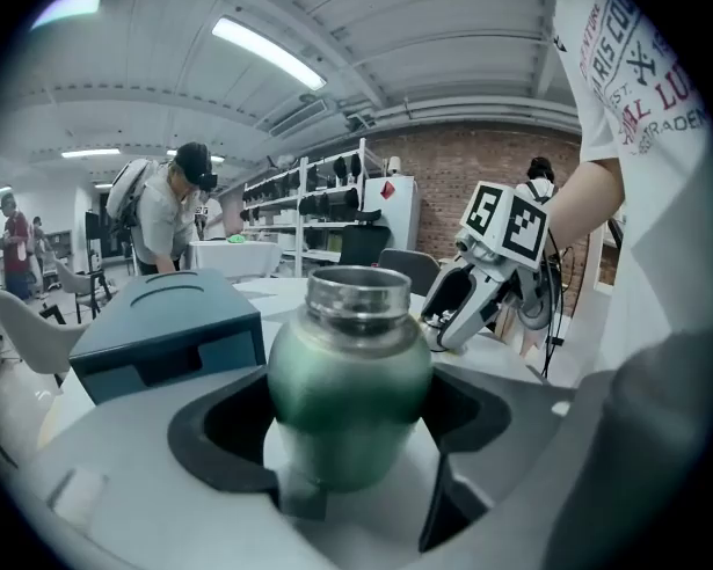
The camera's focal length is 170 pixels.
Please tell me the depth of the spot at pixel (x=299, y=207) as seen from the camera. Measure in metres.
2.29 meters
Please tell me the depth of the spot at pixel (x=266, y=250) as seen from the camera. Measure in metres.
1.23 meters
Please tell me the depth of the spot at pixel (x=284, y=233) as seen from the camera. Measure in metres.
2.76 meters
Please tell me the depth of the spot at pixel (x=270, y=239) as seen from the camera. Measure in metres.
2.86 meters
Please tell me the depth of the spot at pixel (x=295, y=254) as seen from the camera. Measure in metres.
2.55 meters
